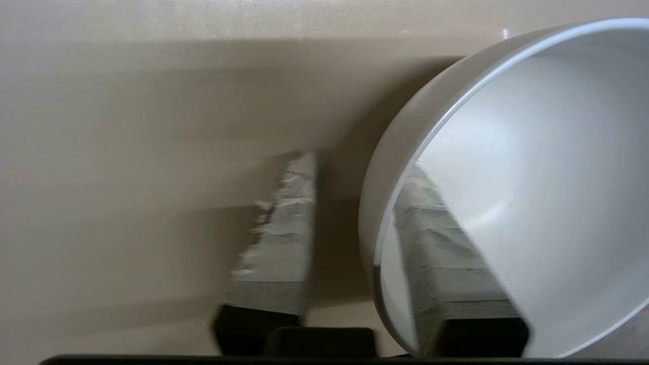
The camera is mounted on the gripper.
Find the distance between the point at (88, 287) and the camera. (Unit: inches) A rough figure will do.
6 in
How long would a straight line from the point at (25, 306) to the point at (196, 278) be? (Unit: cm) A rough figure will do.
7 cm
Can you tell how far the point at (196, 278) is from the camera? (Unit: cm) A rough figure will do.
15 cm
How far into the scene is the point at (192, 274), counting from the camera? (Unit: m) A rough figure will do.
0.15 m
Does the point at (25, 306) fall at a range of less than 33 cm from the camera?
yes
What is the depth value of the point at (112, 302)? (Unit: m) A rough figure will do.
0.15 m
